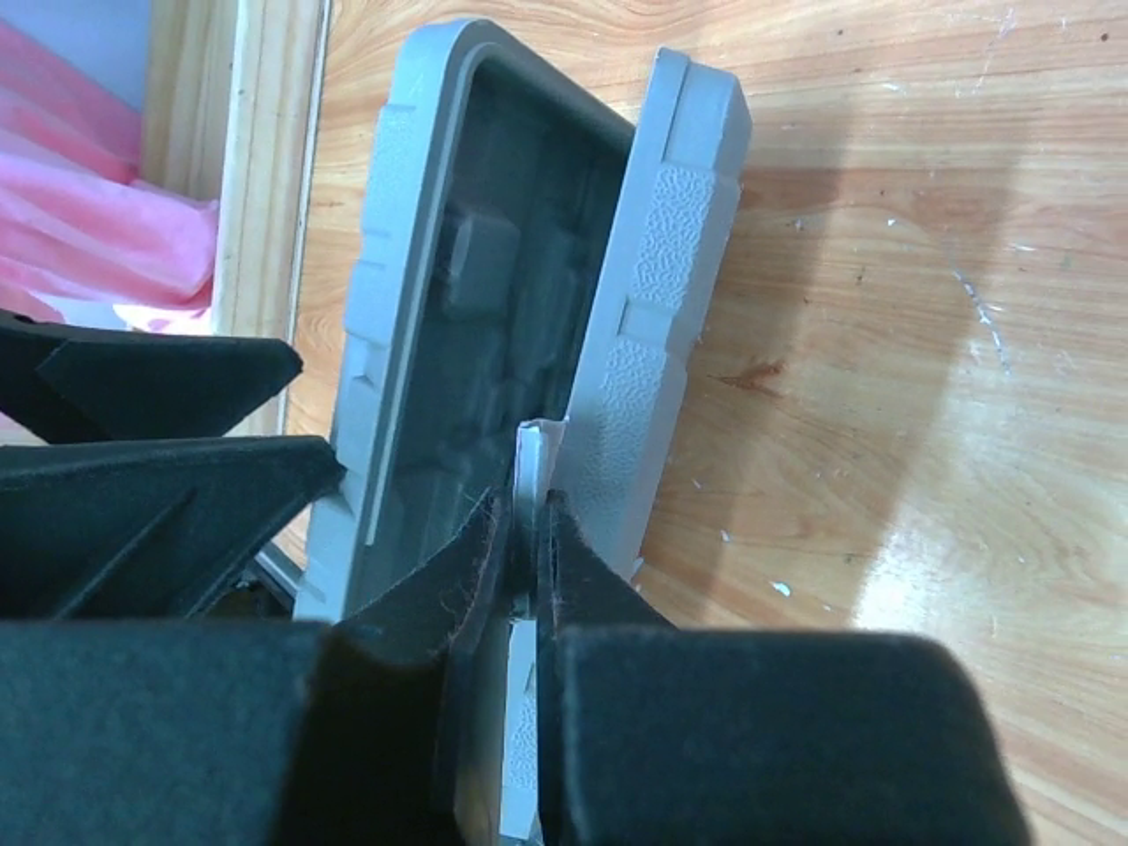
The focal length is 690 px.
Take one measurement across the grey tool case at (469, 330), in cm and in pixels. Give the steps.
Real size ≈ 8.4 cm
Edge pixels: (345, 309), (684, 368)
Size in the image = √((684 − 345)² + (368 − 309)²) = 344 px
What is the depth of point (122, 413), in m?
0.225
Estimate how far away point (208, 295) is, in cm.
48.3
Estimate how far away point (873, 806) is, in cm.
2.9
